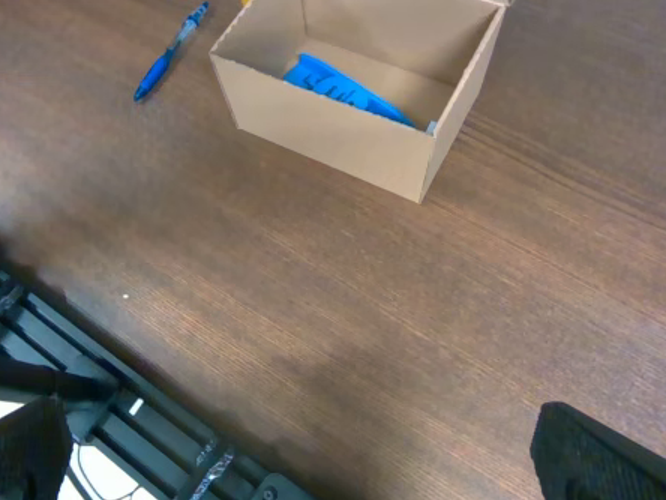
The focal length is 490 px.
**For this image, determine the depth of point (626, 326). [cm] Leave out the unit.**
38.1

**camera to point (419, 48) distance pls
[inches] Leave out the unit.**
18.1

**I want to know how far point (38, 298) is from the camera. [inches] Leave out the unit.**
15.7

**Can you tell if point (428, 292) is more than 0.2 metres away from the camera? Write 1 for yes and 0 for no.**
1

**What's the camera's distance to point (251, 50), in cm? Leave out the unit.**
43.3

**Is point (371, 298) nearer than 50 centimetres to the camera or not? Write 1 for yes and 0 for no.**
1

